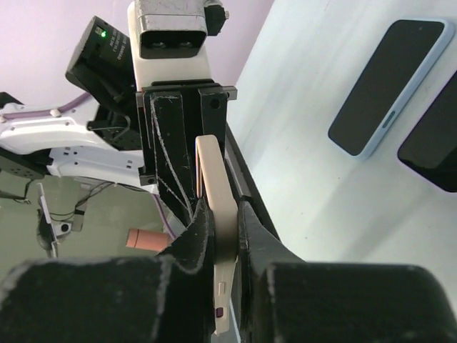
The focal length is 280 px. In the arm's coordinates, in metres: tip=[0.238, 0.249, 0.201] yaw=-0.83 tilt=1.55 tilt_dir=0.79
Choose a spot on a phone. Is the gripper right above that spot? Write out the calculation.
Phone: pixel (411, 46)
Where the gripper would land: (431, 259)
Offset right in the picture ≈ 0.072 m, ignoring height (the point only appears left of the landing spot because of the viewpoint)
Offset up in the picture ≈ 0.189 m
Picture right, in the arm's axes = (cos(yaw), sin(yaw)) = (cos(-0.83), sin(-0.83)) = (0.675, -0.738)
Picture up, in the arm's axes = (-sin(yaw), cos(yaw)) = (0.738, 0.675)
Move = offset right × picture right + offset up × picture up = 0.072 × (0.675, -0.738) + 0.189 × (0.738, 0.675) = (0.188, 0.074) m
Goal = tip + move = (0.238, 0.249) + (0.188, 0.074) = (0.426, 0.323) m
Distance to move = √(0.188² + 0.074²) = 0.202 m
Lined up (within 0.02 m)? 0.202 ≥ 0.02, so no
